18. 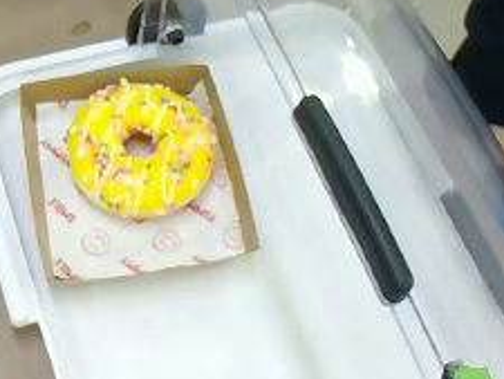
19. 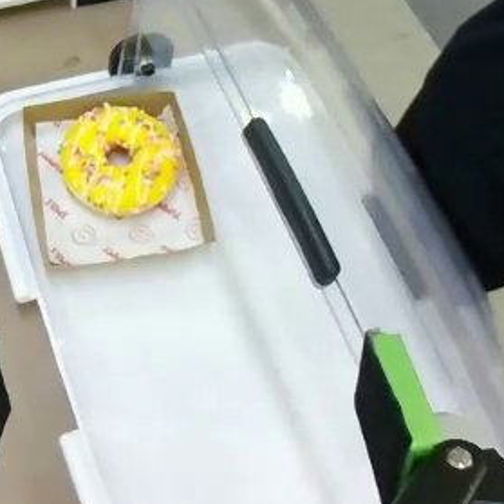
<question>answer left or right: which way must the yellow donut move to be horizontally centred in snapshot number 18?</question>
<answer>right</answer>
